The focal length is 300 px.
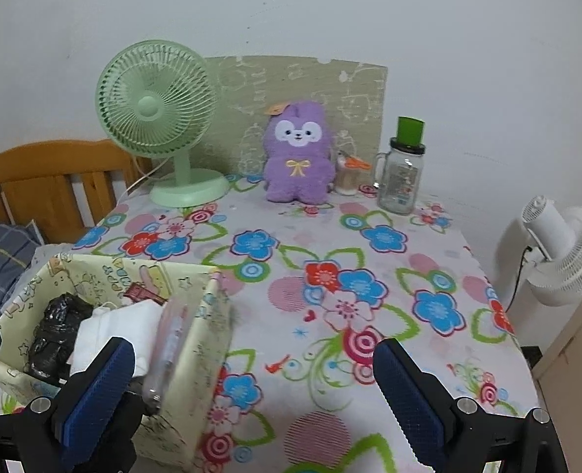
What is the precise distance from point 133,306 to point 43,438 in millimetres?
195

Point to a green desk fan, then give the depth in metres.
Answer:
(156,111), 0.423 metres

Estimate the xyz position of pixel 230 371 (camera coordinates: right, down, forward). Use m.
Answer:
(-0.058, 0.134, 0.275)

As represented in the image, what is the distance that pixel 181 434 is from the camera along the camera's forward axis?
0.16 metres

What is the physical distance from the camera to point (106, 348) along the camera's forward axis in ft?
0.29

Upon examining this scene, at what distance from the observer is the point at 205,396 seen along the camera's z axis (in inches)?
8.20

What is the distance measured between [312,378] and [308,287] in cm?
13.4

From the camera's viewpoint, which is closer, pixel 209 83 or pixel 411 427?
pixel 411 427

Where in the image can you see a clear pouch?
(169, 338)

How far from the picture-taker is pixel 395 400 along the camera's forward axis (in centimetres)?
9.1

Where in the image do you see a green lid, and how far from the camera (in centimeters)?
[411, 132], 50.7 centimeters

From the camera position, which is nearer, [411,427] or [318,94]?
[411,427]

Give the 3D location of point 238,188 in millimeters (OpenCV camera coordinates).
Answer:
(-113, -104, 644)

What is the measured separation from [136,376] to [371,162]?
648 mm

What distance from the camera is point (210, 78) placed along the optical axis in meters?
0.43

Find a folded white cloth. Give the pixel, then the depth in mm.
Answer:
(118, 327), 206 mm

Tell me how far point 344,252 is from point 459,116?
467 mm

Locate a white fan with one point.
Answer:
(565, 254)

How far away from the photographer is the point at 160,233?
48.2 centimetres

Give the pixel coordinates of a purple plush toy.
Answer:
(297, 155)

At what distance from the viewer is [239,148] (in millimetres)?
688

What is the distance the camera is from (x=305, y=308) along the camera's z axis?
0.36 meters

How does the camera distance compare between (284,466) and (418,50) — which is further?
(418,50)
